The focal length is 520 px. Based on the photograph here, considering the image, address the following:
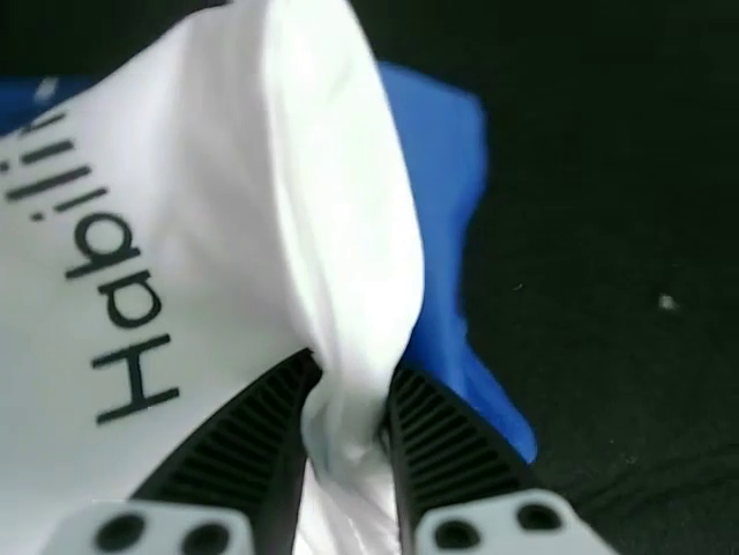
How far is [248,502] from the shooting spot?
0.084 meters

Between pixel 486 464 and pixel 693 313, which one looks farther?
pixel 693 313

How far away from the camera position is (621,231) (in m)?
0.226

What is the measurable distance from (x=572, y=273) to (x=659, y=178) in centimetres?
6.4

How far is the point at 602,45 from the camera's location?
0.237m

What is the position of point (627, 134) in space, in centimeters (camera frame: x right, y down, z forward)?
(11.7, -6.0, 23.3)

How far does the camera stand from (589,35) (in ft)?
0.774

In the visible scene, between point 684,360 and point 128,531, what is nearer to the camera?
point 128,531

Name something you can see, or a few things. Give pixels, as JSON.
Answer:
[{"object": "blue shirt", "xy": [443, 254]}]

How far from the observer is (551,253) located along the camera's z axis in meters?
0.217

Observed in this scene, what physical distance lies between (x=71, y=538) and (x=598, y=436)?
196 millimetres

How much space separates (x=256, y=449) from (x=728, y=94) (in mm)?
273

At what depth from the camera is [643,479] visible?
0.699 ft

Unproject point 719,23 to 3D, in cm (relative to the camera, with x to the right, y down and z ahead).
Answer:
(17.4, -12.0, 25.5)

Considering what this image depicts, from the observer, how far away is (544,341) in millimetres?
211

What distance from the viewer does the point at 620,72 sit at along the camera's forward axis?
0.237 metres

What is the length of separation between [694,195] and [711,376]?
8.0 centimetres

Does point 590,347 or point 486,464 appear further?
point 590,347
